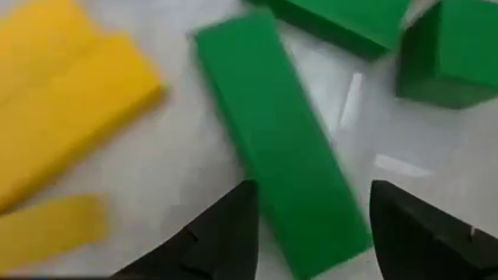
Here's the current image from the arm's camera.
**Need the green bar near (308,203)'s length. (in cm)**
9.1 cm

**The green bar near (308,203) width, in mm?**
29 mm

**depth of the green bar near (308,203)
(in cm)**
12.5 cm

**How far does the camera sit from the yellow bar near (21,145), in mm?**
116 mm

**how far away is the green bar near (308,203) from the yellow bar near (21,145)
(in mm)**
92 mm

